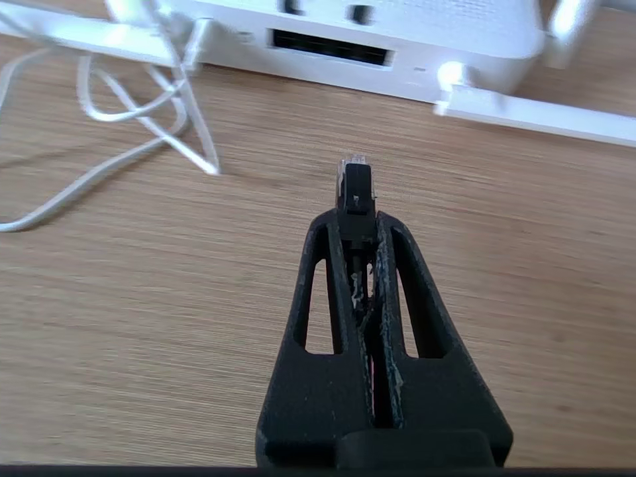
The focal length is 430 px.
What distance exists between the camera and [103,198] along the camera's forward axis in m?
0.166

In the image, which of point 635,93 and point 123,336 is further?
point 635,93

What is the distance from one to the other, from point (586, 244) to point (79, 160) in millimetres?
210

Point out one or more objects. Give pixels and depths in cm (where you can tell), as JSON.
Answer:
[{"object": "ethernet cable", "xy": [356, 189]}, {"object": "router", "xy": [399, 34], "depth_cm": 18.1}]

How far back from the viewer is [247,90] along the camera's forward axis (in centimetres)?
20.0

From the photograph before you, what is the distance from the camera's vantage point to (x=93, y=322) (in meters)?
0.142

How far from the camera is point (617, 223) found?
18.6cm

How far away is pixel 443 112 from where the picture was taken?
0.594ft

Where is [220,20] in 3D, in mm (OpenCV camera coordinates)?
(-41, -92, 183)

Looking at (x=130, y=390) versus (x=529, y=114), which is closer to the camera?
(x=130, y=390)

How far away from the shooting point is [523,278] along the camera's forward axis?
0.169 metres

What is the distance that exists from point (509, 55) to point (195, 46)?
132mm

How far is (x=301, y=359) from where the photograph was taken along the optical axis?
0.081 metres

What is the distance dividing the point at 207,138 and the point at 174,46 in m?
0.040

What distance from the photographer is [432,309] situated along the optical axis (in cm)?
9.1

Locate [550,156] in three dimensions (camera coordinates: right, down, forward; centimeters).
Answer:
(10.9, -3.8, 20.0)
